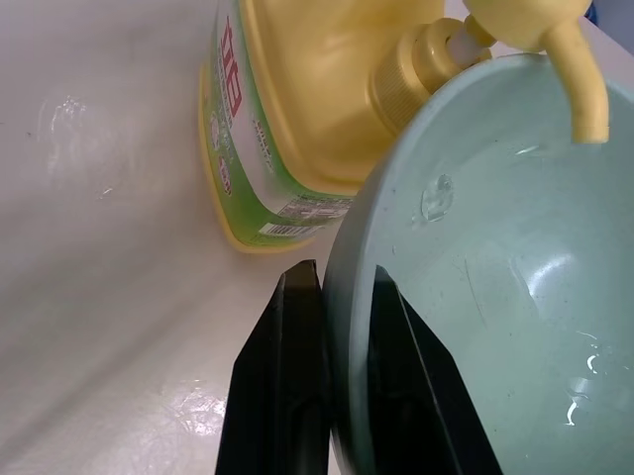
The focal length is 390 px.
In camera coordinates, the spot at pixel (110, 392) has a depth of 19.8 cm.
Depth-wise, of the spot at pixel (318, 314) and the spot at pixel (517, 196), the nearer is the spot at pixel (318, 314).
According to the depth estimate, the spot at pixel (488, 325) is 13.5 cm from the camera.
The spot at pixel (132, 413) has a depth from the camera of 19.9 cm.
